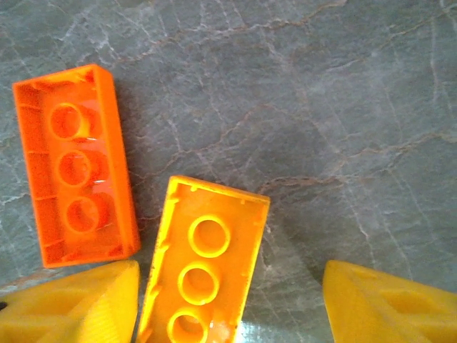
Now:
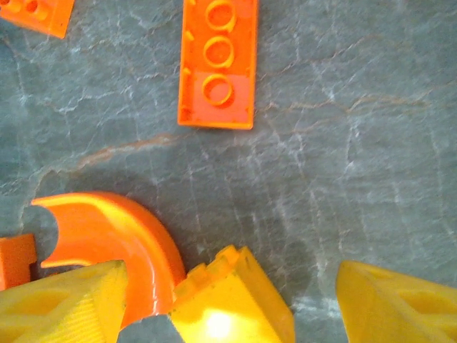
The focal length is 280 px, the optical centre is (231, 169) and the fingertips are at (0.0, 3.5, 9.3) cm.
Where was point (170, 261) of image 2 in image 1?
out of view
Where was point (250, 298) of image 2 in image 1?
out of view
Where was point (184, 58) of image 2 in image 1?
[33, 187]
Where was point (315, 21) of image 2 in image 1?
[191, 100]
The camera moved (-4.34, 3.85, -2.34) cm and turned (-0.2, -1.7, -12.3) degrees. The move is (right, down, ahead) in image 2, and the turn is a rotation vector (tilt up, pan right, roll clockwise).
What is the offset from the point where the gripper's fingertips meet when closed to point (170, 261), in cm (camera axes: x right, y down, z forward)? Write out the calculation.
Match in image 1: out of view, so can't triangulate
Depth ≈ 11.8 cm
Right of the camera = (x - centre x) · depth / focal length = (170 - 231) · 11.8 / 280 = -2.6 cm
Down from the camera = (y - centre y) · depth / focal length = (261 - 169) · 11.8 / 280 = 3.9 cm
From the fingertips = (right, down, depth) - fingertips = (-2.6, 3.9, 11.8) - (0.0, 3.5, 9.3) = (-2.6, 0.4, 2.5) cm
Between the fingers? no
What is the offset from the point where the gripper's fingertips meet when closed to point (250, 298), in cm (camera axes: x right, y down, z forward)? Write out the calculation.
Match in image 1: out of view, so can't triangulate
Depth ≈ 9.7 cm
Right of the camera = (x - centre x) · depth / focal length = (250 - 231) · 9.7 / 280 = 0.7 cm
Down from the camera = (y - centre y) · depth / focal length = (298 - 169) · 9.7 / 280 = 4.5 cm
From the fingertips = (right, down, depth) - fingertips = (0.7, 4.5, 9.7) - (0.0, 3.5, 9.3) = (0.7, 1.0, 0.4) cm
Between the fingers? maybe
